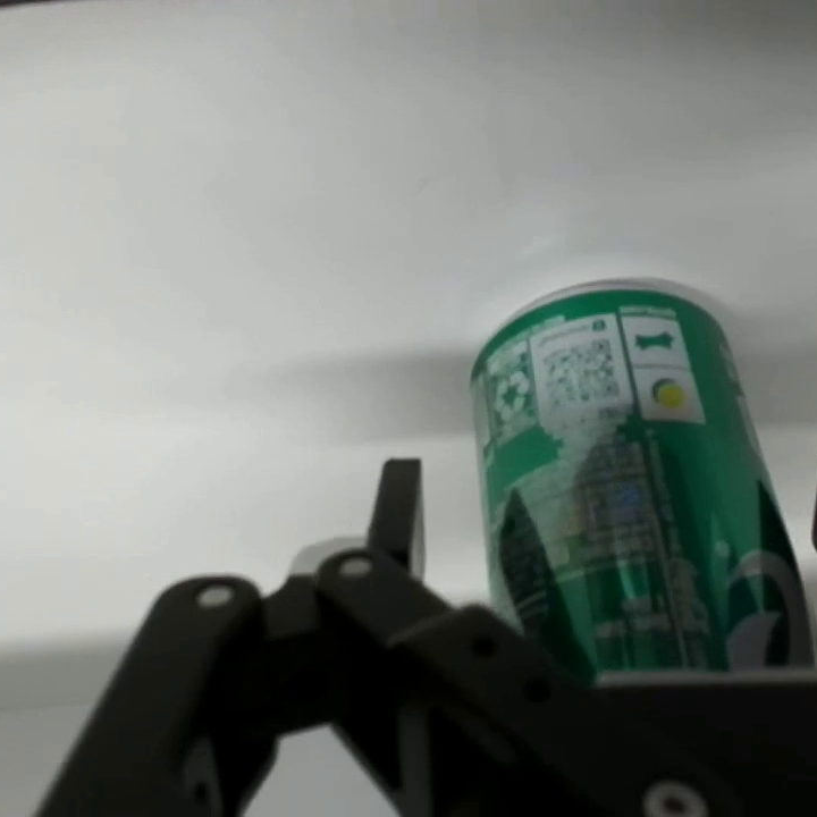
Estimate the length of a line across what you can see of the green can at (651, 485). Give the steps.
True span ≈ 5.4 cm
Endpoints: (484, 526), (763, 459)
Apparent span = sqrt((763 - 484)^2 + (526 - 459)^2) = 287 px
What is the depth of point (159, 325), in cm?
17.1
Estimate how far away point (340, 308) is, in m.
0.171
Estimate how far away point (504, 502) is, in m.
0.154
